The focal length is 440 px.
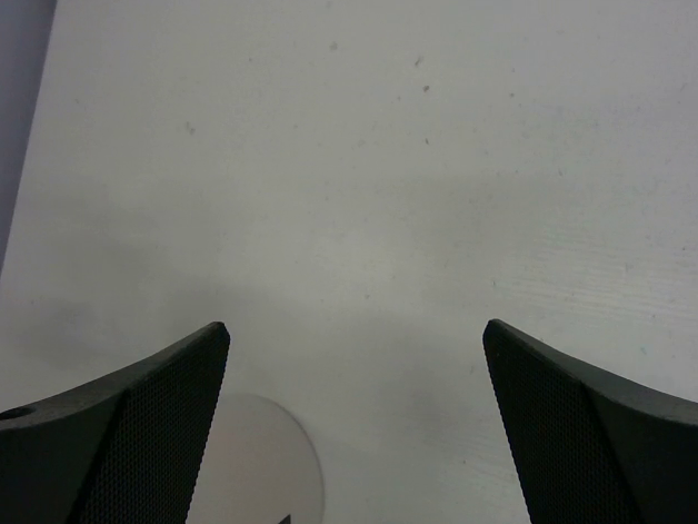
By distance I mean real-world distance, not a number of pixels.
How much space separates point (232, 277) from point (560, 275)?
29.2 centimetres

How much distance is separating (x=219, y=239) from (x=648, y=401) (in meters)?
0.41

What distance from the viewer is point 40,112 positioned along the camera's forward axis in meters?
0.61

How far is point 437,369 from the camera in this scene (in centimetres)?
33.4

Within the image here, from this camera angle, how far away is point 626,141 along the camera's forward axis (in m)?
0.30

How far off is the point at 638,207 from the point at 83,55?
2.185 ft

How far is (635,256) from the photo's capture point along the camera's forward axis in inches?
11.29

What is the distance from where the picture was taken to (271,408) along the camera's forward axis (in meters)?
0.39

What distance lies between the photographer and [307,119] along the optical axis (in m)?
0.42

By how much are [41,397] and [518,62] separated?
0.63m

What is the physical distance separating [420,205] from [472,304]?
0.297 feet

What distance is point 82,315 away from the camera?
51.9 centimetres

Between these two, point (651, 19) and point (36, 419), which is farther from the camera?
point (651, 19)

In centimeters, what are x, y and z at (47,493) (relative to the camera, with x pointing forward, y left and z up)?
(6.5, 4.5, -3.4)

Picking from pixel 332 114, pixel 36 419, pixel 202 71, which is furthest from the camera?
pixel 202 71

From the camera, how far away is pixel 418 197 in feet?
1.18

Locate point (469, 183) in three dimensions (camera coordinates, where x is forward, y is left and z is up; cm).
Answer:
(34.2, -9.5, 6.2)

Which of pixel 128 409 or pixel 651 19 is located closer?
pixel 128 409

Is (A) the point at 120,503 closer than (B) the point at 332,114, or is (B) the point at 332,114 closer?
(A) the point at 120,503

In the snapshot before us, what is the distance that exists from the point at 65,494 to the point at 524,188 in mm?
323

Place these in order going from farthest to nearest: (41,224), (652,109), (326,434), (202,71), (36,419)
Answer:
(41,224) > (202,71) > (326,434) > (652,109) > (36,419)

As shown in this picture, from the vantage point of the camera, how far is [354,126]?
0.39 metres

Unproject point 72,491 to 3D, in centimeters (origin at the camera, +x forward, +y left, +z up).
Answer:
(7.0, 4.5, -3.7)
